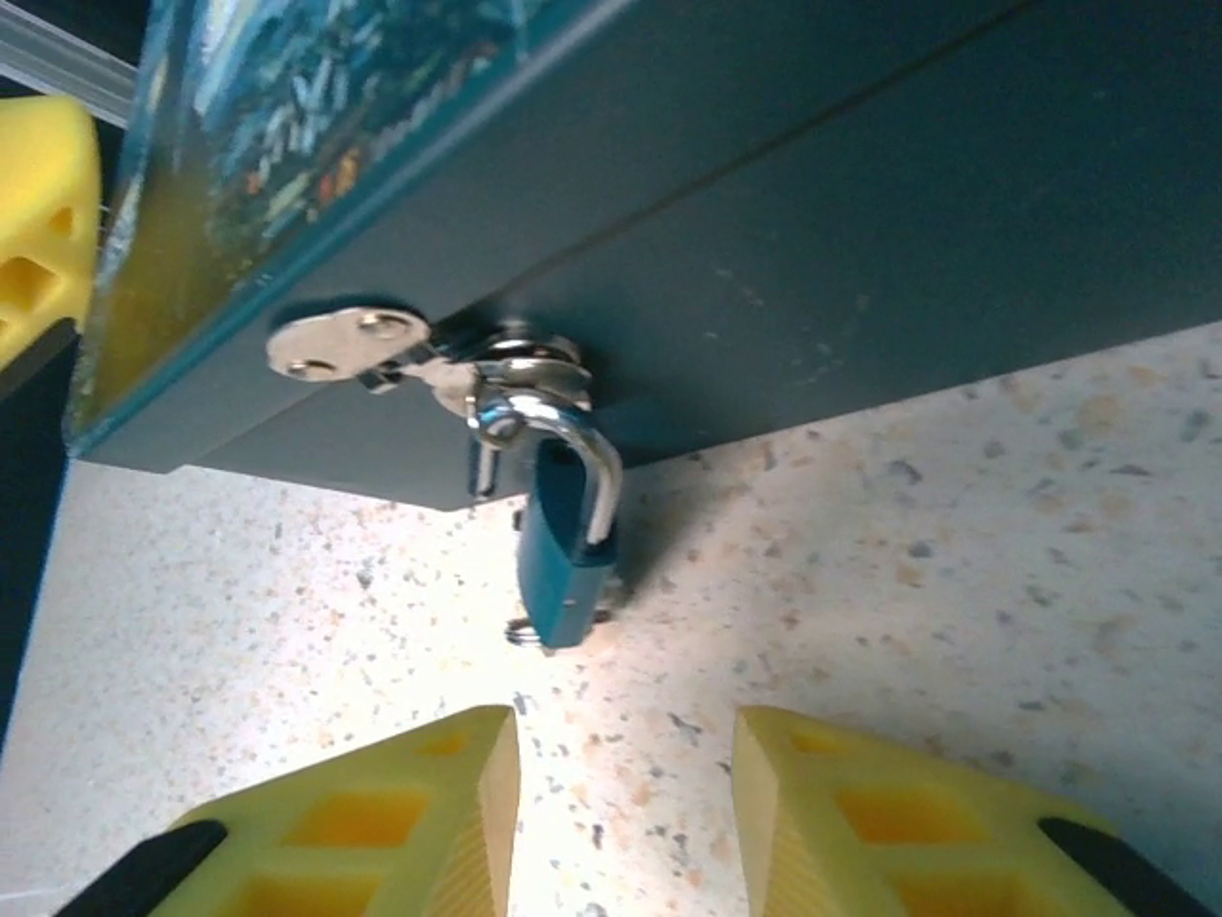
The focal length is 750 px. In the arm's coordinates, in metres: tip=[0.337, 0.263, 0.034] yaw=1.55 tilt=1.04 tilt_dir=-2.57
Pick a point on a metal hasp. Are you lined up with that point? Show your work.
Metal hasp: at (344, 344)
Going straight down, the gripper lands at: (736, 741)
Gap right in the image ~ 0.005 m (measured in the arm's xy plane; from this camera angle, the point appears left of the landing spot)
Gap up in the image ~ 0.037 m
Image right, in the arm's axes = (cos(yaw), sin(yaw)) = (cos(1.55), sin(1.55)) = (0.021, 1.000)
Image up, in the arm's axes = (-sin(yaw), cos(yaw)) = (-1.000, 0.021)
Move = gap right * image right + gap up * image up = 0.005 * (0.021, 1.000) + 0.037 * (-1.000, 0.021) = (-0.037, 0.006) m
New position = tip + move = (0.337, 0.263) + (-0.037, 0.006) = (0.300, 0.269) m
Length of the move = sqrt((-0.037)**2 + 0.006**2) = 0.037 m
Lined up (within 0.02 m)? 0.037 >= 0.02, so no
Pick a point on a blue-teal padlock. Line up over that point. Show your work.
Blue-teal padlock: at (560, 549)
Going straight down, the gripper lands at: (736, 741)
Gap right in the image ~ -0.006 m
Gap up in the image ~ 0.025 m
Image right, in the arm's axes = (cos(yaw), sin(yaw)) = (cos(1.55), sin(1.55)) = (0.021, 1.000)
Image up, in the arm's axes = (-sin(yaw), cos(yaw)) = (-1.000, 0.021)
Move = gap right * image right + gap up * image up = -0.006 * (0.021, 1.000) + 0.025 * (-1.000, 0.021) = (-0.025, -0.005) m
New position = tip + move = (0.337, 0.263) + (-0.025, -0.005) = (0.312, 0.258) m
Length of the move = sqrt((-0.025)**2 + (-0.005)**2) = 0.025 m
Lined up before the move (within 0.02 m)? 0.025 >= 0.02, so no
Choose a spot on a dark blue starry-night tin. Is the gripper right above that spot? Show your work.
Dark blue starry-night tin: at (860, 172)
Going straight down, the gripper lands at: (736, 741)
Gap right in the image ~ 0.051 m
Gap up in the image ~ 0.040 m
Image right, in the arm's axes = (cos(yaw), sin(yaw)) = (cos(1.55), sin(1.55)) = (0.021, 1.000)
Image up, in the arm's axes = (-sin(yaw), cos(yaw)) = (-1.000, 0.021)
Move = gap right * image right + gap up * image up = 0.051 * (0.021, 1.000) + 0.040 * (-1.000, 0.021) = (-0.039, 0.052) m
New position = tip + move = (0.337, 0.263) + (-0.039, 0.052) = (0.298, 0.315) m
Length of the move = sqrt((-0.039)**2 + 0.052**2) = 0.065 m
Lined up (within 0.02 m)? 0.065 >= 0.02, so no
